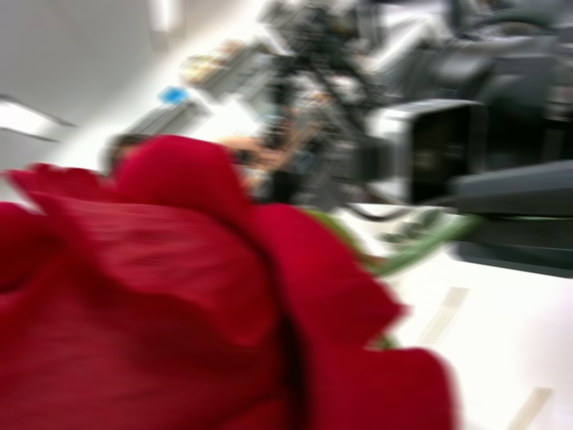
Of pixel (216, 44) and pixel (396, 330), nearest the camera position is pixel (396, 330).
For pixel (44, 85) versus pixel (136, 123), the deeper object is pixel (136, 123).
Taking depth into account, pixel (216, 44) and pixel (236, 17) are 46 centimeters apart.
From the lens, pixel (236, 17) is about 472 centimeters away.
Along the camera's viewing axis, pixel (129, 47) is 414 centimeters out.
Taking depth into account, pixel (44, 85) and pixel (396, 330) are 437 centimeters apart.
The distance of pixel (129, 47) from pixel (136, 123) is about 95 centimeters.
